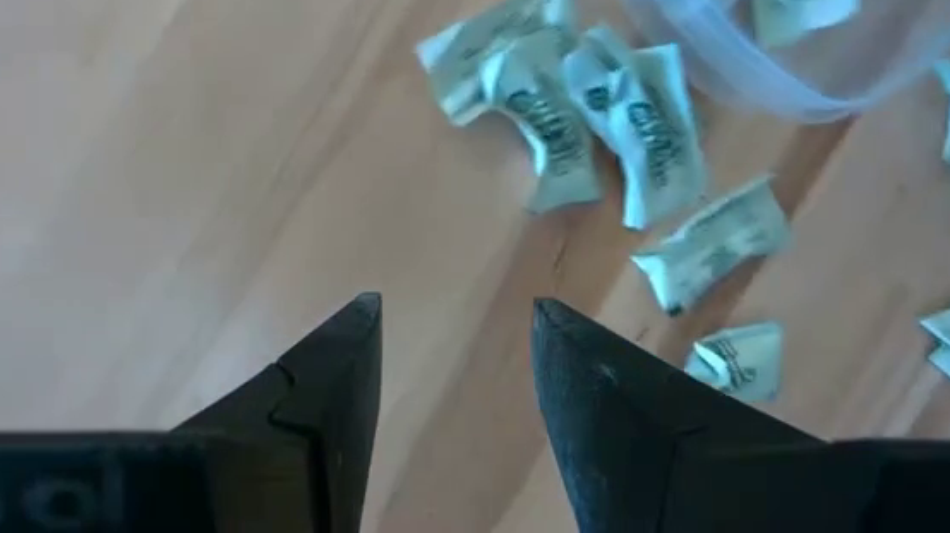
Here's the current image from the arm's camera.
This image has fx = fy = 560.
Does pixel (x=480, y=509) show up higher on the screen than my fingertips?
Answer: No.
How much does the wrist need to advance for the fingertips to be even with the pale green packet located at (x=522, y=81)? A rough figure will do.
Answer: About 10 cm.
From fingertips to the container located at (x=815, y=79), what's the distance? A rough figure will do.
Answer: About 18 cm.
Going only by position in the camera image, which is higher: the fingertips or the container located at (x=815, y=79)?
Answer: The container located at (x=815, y=79).
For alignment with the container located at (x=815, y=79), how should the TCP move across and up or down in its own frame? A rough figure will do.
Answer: 14 cm to the right, 4 cm up.
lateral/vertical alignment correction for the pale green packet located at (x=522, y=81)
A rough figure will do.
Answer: 3 cm to the right, 4 cm up.
